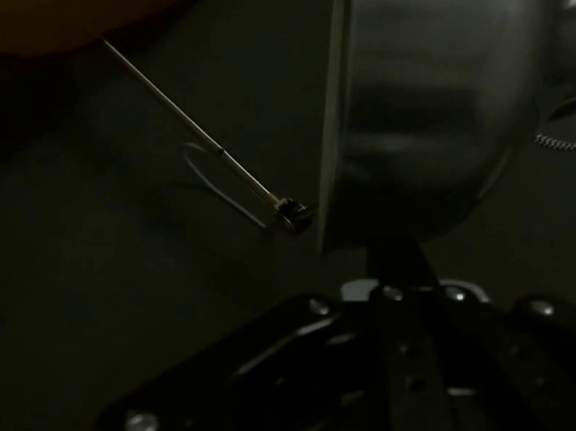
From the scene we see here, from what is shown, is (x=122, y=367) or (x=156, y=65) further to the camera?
(x=156, y=65)

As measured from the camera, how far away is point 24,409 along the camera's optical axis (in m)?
0.932

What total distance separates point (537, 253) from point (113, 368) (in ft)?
2.381

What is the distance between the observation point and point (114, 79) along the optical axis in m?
1.064

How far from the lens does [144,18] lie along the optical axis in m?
0.964

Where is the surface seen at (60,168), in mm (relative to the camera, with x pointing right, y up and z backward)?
(-447, 94, -1047)

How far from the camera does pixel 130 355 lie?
930 mm

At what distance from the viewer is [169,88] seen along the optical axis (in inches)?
39.87

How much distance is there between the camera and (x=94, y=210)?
1.012m

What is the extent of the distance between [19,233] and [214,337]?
0.441 metres

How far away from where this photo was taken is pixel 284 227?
75.4 centimetres

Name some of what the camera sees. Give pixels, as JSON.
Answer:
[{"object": "lamp", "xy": [441, 103]}]

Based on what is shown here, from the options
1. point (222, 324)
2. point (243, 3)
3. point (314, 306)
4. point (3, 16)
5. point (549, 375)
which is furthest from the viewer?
point (243, 3)

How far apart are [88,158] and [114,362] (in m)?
0.395

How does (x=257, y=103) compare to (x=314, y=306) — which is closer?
(x=314, y=306)

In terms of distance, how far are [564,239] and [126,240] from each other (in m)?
0.738

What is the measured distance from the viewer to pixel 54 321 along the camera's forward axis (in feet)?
3.172

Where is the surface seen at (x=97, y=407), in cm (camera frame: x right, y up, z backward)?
(-33.0, -33.4, -91.9)
